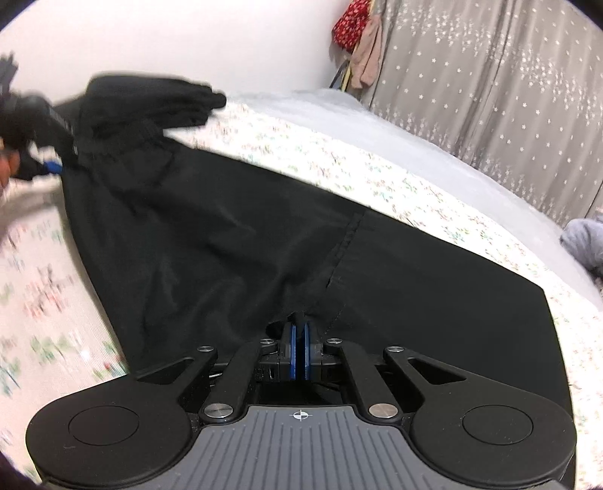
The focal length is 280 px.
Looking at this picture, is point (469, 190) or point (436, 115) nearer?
point (469, 190)

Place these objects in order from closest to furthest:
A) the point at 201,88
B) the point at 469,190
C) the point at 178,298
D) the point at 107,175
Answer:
the point at 178,298 → the point at 107,175 → the point at 201,88 → the point at 469,190

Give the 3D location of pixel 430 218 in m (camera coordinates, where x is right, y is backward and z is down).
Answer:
(0.191, -0.392, -0.063)

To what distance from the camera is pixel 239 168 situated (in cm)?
31.3

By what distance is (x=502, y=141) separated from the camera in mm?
1592

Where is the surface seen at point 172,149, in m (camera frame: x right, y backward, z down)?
(-0.175, -0.329, -0.148)

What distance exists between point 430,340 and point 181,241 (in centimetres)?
18.9

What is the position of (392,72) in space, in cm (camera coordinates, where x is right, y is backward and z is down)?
(71.9, -185.7, -151.5)

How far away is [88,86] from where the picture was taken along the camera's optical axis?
14.27 inches

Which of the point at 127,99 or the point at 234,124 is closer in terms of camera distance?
the point at 127,99

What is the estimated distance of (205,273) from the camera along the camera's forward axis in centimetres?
18.4

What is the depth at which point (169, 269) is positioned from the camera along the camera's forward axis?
0.18m

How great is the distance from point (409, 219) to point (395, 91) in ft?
6.93

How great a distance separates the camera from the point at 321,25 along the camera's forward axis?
162.0 cm

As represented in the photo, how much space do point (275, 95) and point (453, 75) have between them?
5.185 feet

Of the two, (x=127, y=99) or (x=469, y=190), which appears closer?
(x=127, y=99)

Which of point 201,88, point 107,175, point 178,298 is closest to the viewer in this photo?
point 178,298

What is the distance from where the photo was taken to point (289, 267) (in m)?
0.20

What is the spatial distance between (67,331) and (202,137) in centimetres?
39.6

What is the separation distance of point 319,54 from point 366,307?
2.35 meters

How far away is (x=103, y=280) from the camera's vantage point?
5.96 inches

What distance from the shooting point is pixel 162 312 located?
0.499ft

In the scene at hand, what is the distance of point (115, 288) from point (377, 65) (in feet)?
8.00
